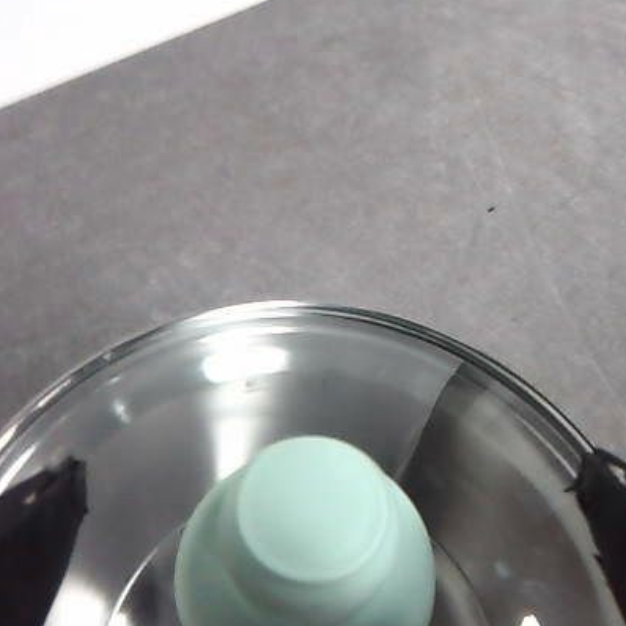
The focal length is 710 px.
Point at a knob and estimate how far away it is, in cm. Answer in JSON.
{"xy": [307, 563], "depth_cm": 11.8}
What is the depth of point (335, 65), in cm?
54.2
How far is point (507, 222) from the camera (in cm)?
44.3
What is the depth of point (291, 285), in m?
0.398
